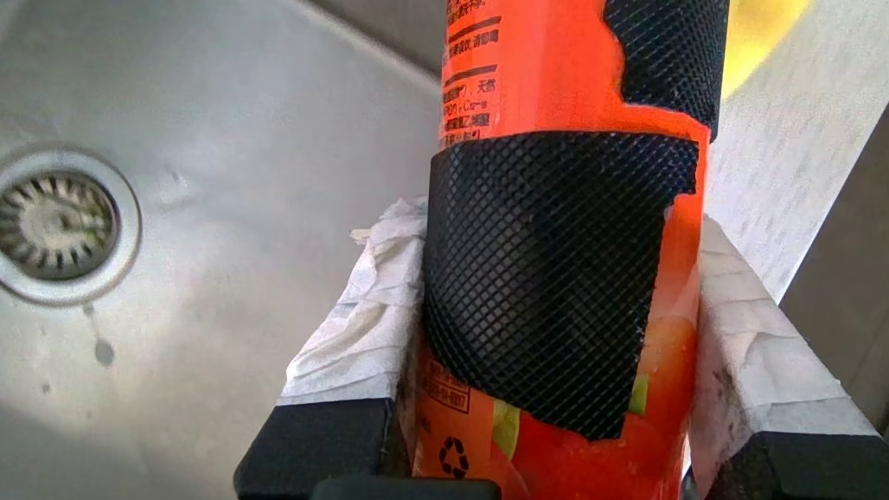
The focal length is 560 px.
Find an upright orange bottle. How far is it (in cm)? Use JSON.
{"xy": [536, 54], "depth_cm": 9.9}
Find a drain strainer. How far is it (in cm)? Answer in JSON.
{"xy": [54, 226], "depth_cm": 40.7}
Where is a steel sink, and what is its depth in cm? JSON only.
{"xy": [200, 125], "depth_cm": 42.4}
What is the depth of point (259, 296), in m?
0.43
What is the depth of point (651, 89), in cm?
10.0
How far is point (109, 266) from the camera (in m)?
0.41
